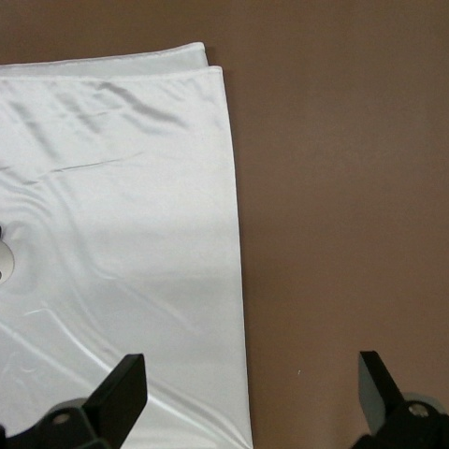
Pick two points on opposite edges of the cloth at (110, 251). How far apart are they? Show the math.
True span ≈ 39.1 cm
Edge pixels: (15, 258), (238, 244)
Apparent span = √((238 − 15)² + (258 − 244)²) = 223 px
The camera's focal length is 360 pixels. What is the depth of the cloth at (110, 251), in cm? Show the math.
Depth = focal length × true span ÷ apparent span = 360 × 39.1 ÷ 223 = 63.1 cm
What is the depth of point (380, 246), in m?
0.615
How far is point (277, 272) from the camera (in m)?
0.623
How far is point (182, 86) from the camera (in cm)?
58.2
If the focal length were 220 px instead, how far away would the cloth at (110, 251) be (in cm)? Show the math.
Depth = focal length × true span ÷ apparent span = 220 × 39.1 ÷ 223 = 38.6 cm
